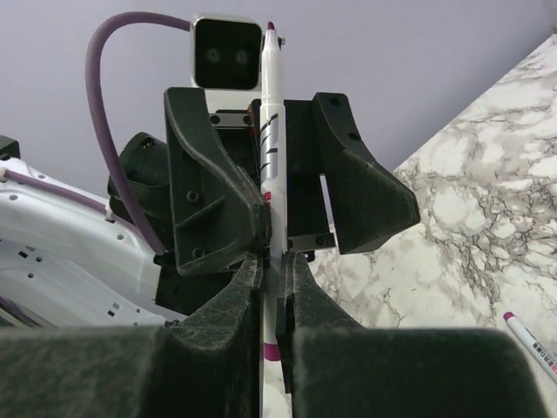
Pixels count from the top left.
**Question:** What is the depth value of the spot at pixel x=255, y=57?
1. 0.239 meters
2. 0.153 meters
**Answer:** 1. 0.239 meters

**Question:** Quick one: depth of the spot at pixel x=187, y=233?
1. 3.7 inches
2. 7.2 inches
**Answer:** 2. 7.2 inches

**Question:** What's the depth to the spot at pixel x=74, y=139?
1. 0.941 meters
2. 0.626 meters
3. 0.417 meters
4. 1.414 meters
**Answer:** 2. 0.626 meters

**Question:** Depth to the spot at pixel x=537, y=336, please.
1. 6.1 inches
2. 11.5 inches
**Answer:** 2. 11.5 inches

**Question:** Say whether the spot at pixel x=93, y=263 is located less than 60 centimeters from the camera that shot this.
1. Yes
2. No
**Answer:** 1. Yes

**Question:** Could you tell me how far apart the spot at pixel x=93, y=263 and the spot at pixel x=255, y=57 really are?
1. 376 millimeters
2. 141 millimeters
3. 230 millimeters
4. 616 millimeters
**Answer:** 3. 230 millimeters

